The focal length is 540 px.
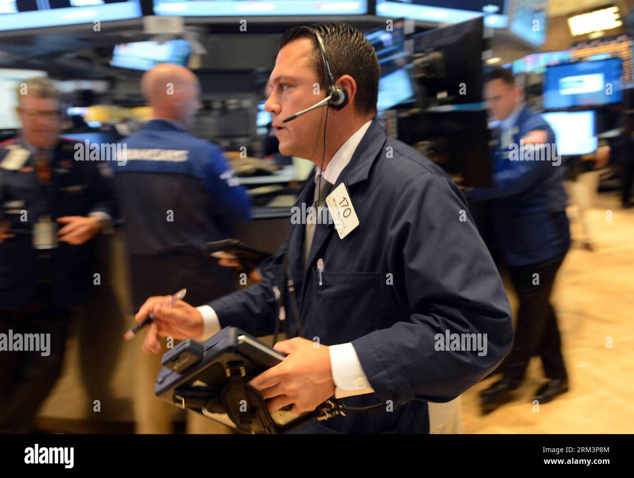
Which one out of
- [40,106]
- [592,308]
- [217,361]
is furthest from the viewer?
[592,308]

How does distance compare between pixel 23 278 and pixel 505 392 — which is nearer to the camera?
pixel 23 278

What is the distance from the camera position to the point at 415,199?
3.47ft

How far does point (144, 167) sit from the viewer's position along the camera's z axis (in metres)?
2.42

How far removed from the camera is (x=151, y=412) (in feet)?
8.82

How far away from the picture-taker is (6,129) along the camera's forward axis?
14.1ft

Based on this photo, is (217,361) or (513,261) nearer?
(217,361)

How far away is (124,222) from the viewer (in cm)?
257

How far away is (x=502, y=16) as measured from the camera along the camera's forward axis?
3869mm

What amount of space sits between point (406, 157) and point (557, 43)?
10.1 meters

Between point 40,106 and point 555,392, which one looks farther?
point 555,392

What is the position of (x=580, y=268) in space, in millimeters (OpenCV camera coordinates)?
(2762, 314, 5707)

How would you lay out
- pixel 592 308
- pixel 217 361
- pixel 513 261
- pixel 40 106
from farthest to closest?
pixel 592 308 > pixel 513 261 > pixel 40 106 > pixel 217 361

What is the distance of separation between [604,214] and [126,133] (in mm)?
7105

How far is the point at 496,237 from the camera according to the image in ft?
10.4

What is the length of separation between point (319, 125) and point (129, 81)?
3.15 m

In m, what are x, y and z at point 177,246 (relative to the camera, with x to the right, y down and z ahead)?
(-0.63, 0.03, 2.45)

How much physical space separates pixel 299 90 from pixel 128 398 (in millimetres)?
2403

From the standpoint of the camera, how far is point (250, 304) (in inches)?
57.1

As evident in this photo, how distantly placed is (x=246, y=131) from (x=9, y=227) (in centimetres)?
176

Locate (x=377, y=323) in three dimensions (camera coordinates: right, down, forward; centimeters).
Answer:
(13, 18, 115)

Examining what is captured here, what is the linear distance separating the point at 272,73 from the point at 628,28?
30.2 ft

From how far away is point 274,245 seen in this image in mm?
2812
